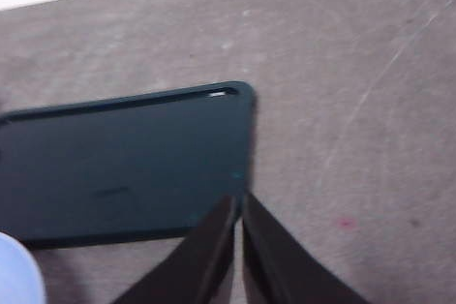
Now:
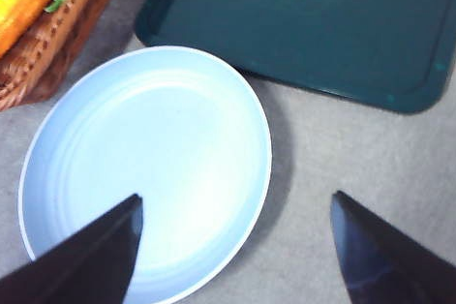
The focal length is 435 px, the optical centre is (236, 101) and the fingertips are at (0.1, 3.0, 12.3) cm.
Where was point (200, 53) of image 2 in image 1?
out of view
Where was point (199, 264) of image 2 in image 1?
out of view
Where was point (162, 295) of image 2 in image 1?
out of view
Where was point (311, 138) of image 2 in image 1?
[110, 296]
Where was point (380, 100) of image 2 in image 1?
[184, 221]
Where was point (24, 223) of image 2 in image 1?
out of view
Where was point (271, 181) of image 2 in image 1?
out of view
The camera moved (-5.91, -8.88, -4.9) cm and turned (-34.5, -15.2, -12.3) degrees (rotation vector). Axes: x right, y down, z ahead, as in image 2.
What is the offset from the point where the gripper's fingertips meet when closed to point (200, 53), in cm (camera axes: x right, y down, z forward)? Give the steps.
Match in image 1: out of view, so can't triangulate
Estimated depth ≈ 34.4 cm
Right of the camera = (x - centre x) * depth / focal length = (200 - 236) * 34.4 / 435 = -2.8 cm
Down from the camera = (y - centre y) * depth / focal length = (53 - 101) * 34.4 / 435 = -3.8 cm
Offset = (right, down, depth) - fingertips = (-2.8, -3.8, 34.4) - (0.1, 3.0, 12.3) = (-2.9, -6.8, 22.1) cm
Would closing now pinch that exact spot? no
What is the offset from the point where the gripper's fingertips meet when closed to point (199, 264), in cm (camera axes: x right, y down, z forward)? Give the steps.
Match in image 1: out of view, so can't triangulate
Estimated depth ≈ 29.3 cm
Right of the camera = (x - centre x) * depth / focal length = (199 - 236) * 29.3 / 435 = -2.5 cm
Down from the camera = (y - centre y) * depth / focal length = (264 - 101) * 29.3 / 435 = 11.0 cm
Offset = (right, down, depth) - fingertips = (-2.5, 11.0, 29.3) - (0.1, 3.0, 12.3) = (-2.6, 8.0, 17.0) cm
Would closing now pinch that exact spot? no
